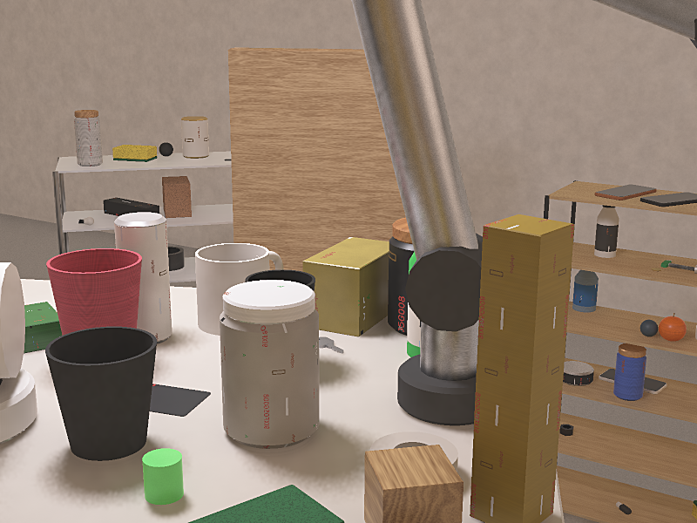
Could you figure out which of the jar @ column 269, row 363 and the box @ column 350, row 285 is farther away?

That's the box.

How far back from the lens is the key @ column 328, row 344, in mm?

Maybe 968mm.

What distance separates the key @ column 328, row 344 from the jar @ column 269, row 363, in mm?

My estimate is 249mm.

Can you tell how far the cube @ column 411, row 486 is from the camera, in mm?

It's 586mm away.

